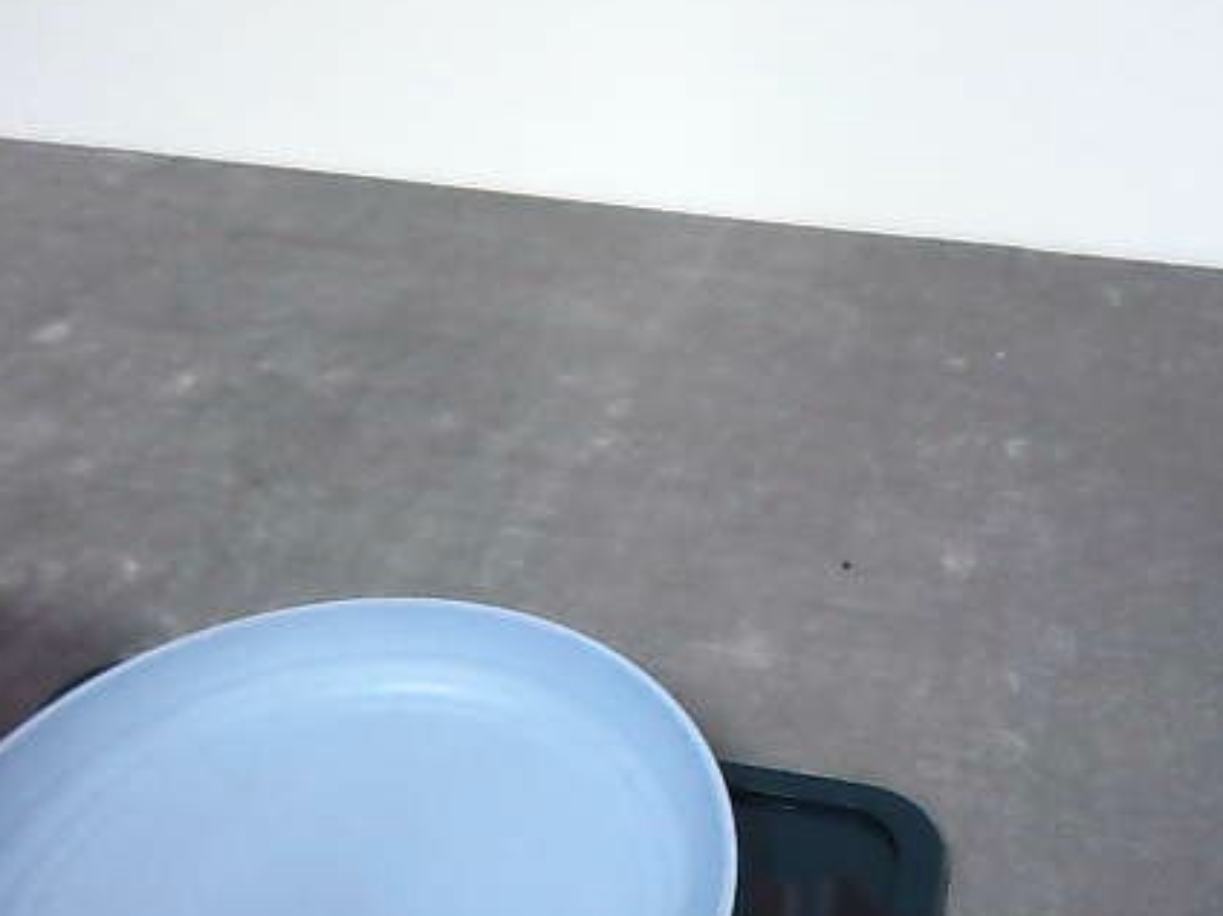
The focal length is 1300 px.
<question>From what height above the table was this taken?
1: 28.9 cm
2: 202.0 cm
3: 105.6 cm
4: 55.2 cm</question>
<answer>1</answer>
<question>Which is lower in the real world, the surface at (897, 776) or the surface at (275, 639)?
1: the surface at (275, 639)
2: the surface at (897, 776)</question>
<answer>2</answer>
